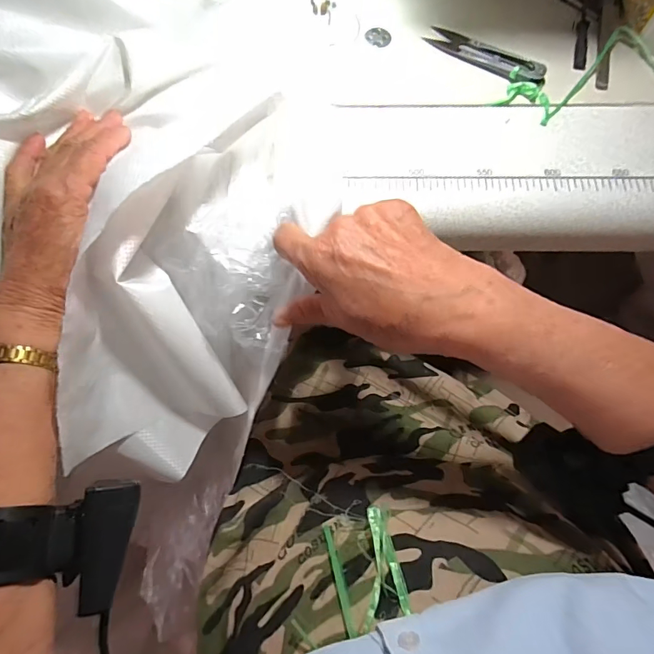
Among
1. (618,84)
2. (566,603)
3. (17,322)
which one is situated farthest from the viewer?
(618,84)

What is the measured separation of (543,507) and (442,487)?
0.076m

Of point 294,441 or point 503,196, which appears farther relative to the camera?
point 294,441

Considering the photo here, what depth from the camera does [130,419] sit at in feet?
1.047

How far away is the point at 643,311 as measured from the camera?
715 millimetres

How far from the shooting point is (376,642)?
0.687 feet

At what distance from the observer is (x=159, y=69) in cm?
32.5

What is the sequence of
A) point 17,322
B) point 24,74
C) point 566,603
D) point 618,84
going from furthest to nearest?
point 618,84, point 24,74, point 17,322, point 566,603

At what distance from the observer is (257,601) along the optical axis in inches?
12.86

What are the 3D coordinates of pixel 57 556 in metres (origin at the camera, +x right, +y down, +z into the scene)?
(-0.147, 0.125, 0.241)

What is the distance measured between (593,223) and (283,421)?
1.031 ft

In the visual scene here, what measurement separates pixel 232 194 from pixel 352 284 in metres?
0.123

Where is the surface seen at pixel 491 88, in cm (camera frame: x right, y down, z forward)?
(12.9, -18.8, 34.8)

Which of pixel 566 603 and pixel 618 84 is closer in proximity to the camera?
pixel 566 603

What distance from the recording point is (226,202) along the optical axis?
1.012 feet

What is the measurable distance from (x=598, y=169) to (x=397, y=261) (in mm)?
199

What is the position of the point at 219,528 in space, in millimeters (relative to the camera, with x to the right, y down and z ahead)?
(-93, 174, 381)

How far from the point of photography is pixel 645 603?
19.9 cm

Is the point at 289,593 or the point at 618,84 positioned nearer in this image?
the point at 289,593

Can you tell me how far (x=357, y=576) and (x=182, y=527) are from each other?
222mm

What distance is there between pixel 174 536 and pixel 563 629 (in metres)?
0.350

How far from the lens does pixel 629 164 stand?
1.063 ft

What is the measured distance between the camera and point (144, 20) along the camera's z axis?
316 millimetres
